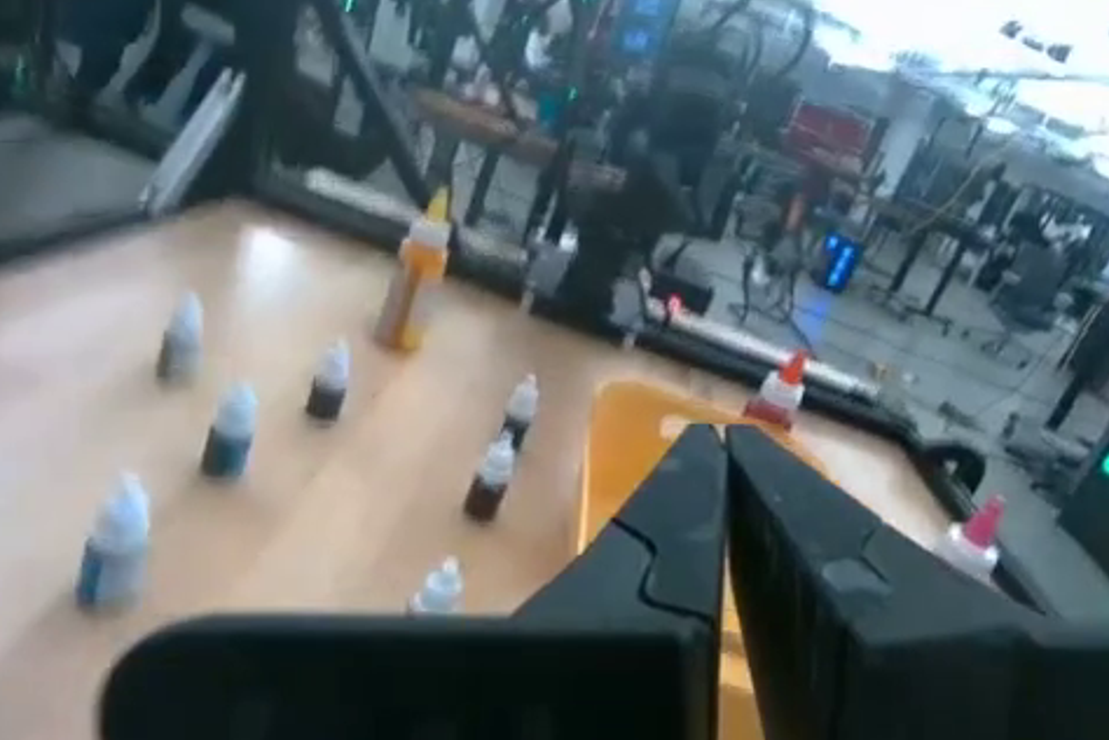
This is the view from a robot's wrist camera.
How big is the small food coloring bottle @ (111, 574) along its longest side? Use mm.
That's around 49 millimeters.
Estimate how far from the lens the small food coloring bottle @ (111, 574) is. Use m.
Roughly 0.273 meters.
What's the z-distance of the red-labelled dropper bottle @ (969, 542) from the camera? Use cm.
About 38.6 centimeters.
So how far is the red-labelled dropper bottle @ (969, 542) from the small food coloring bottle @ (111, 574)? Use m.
The distance is about 0.378 meters.
